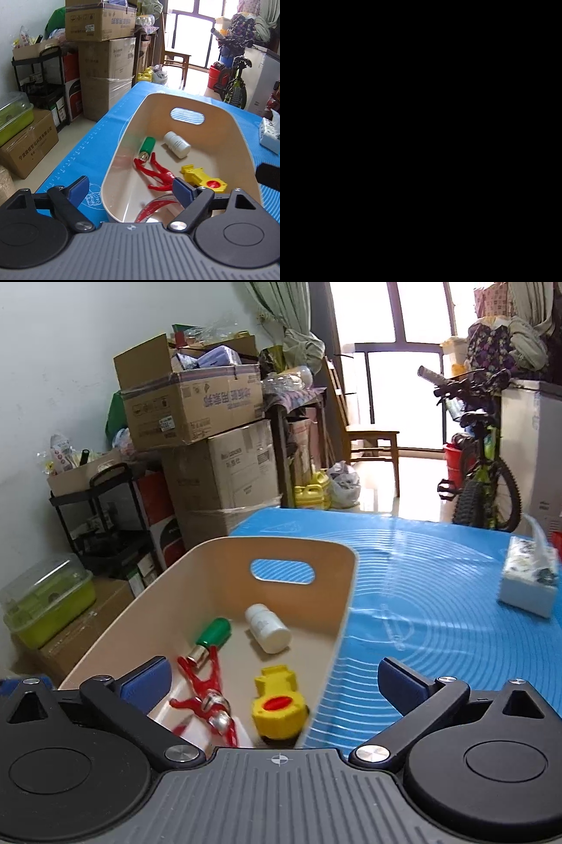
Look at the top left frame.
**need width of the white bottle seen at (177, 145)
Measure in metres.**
0.038 metres

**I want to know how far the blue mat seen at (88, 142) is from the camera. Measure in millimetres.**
378 millimetres

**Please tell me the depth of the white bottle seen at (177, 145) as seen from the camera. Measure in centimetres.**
33.8 centimetres

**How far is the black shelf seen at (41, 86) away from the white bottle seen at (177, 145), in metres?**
0.962 metres

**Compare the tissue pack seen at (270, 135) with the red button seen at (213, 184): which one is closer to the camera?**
The red button

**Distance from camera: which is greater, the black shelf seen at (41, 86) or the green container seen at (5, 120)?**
The black shelf

